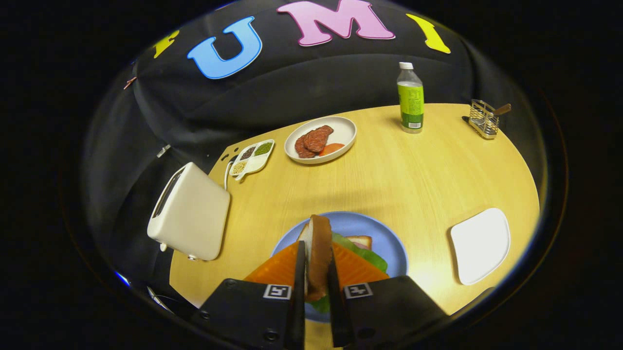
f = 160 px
As the crow flies, the spot at pixel (250, 221) to the white dish at (340, 129) is 36.8 cm.
The depth of the green-labelled bottle at (410, 98) is 26.0 cm.
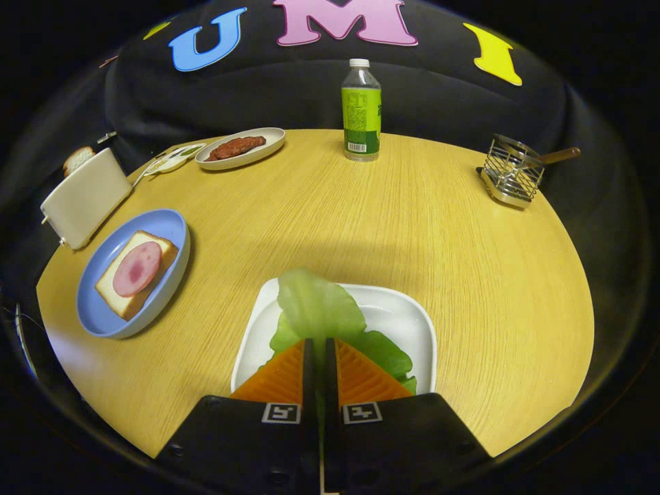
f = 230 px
As the crow flies, the spot at pixel (258, 252) to the white oval dish at (269, 146) is 27.1 cm.
The depth of the spot at pixel (423, 170) is 35.6 cm.
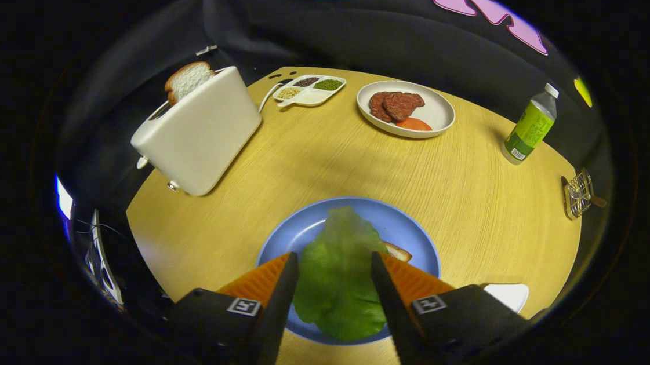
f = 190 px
As the crow flies, the white toaster at (198, 131) to the spot at pixel (384, 270) is 29.0 cm.
The depth of the white plate at (436, 118) is 31.3 cm.
